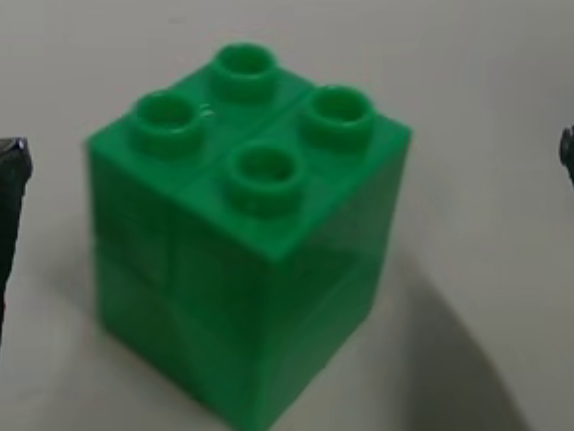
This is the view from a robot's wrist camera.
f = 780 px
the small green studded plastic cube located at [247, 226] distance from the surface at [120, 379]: 4cm.
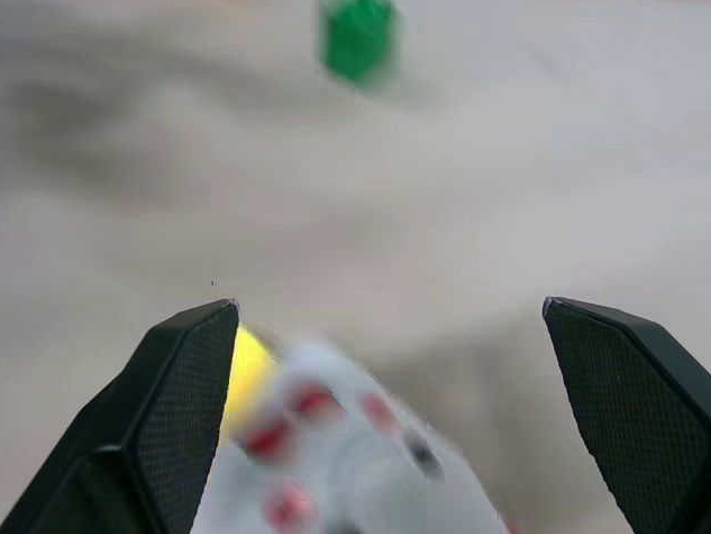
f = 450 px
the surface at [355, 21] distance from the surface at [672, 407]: 23cm.
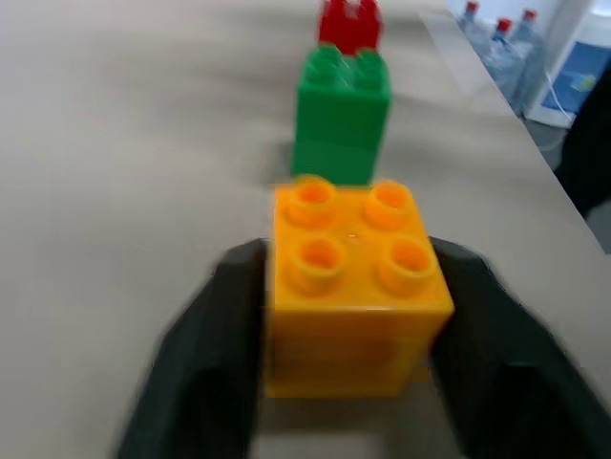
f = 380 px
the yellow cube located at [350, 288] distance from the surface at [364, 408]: 3cm.
